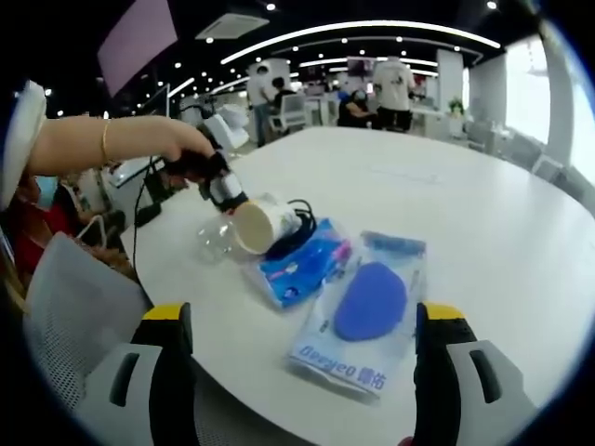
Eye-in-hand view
How wide does the white paper cup at (265, 218) measure, in m? A rough figure will do.
Answer: about 0.09 m
For this image, determine the depth of the white paper cup at (265, 218). [m] A rough figure will do.
Answer: about 0.25 m
